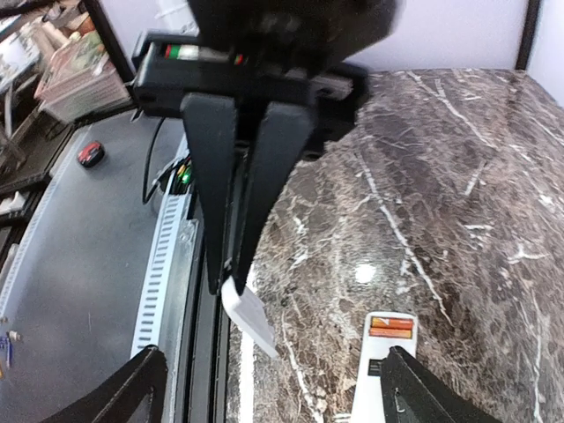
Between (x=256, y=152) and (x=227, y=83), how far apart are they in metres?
0.028

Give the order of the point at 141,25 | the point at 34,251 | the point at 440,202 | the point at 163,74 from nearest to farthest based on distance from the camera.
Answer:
the point at 163,74 < the point at 440,202 < the point at 34,251 < the point at 141,25

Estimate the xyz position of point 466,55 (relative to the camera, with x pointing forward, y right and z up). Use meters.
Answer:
(0.584, 0.486, 0.394)

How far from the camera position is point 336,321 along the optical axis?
0.991 ft

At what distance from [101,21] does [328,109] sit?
664 millimetres

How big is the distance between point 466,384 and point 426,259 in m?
0.151

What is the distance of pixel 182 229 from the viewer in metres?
0.415

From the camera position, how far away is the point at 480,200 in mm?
349

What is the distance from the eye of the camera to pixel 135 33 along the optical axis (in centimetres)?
55.6

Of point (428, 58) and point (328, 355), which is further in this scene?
point (428, 58)

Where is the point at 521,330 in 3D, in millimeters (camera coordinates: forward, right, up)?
(238, 273, -130)

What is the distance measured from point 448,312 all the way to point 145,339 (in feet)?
1.148

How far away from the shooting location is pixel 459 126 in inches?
17.39

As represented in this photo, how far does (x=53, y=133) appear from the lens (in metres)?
2.617

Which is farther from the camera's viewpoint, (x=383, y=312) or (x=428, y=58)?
(x=428, y=58)

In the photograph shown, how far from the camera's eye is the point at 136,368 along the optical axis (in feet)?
0.241

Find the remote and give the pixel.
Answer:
(383, 374)

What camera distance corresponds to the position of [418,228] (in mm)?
347
